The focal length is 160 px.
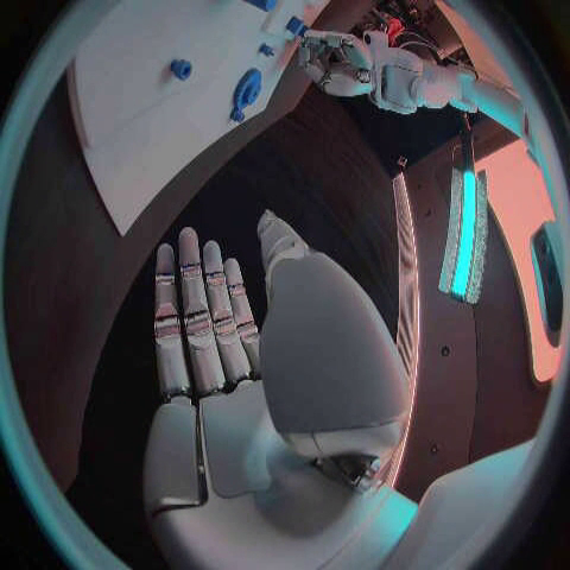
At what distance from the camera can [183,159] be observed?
0.18 meters
